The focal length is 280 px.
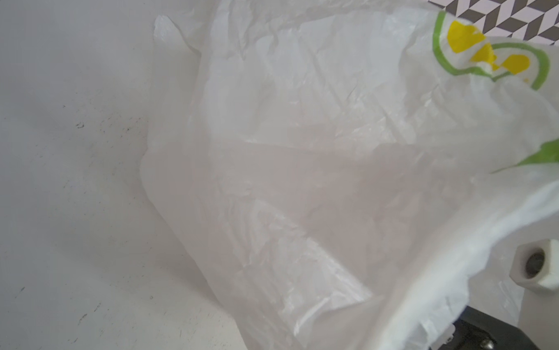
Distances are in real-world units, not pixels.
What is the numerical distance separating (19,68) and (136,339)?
7.00 inches

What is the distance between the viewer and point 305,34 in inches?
5.84

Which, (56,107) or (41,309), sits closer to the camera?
(41,309)

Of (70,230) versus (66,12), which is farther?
(66,12)

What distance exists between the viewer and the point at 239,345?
0.706ft

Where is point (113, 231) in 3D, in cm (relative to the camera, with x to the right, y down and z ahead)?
(-11.1, 3.5, 17.3)

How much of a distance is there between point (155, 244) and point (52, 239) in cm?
6.1

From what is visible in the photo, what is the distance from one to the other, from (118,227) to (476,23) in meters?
0.622

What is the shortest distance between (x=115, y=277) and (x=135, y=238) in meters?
0.026

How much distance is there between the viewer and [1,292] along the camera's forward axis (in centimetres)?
12.9

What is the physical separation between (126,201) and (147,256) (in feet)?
0.127

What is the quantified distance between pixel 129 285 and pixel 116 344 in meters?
0.033

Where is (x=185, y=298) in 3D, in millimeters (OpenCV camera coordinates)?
(-70, 85, 194)

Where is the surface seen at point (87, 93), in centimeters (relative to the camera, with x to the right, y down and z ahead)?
(-13.7, -5.4, 18.6)

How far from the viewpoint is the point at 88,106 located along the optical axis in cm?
18.4

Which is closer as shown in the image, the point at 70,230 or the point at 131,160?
the point at 70,230

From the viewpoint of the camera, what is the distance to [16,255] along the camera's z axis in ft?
0.448

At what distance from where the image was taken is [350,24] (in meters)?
0.146

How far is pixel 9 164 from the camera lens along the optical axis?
0.477 feet

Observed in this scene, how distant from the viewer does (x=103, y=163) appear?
180 mm

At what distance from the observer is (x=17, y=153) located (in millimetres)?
149
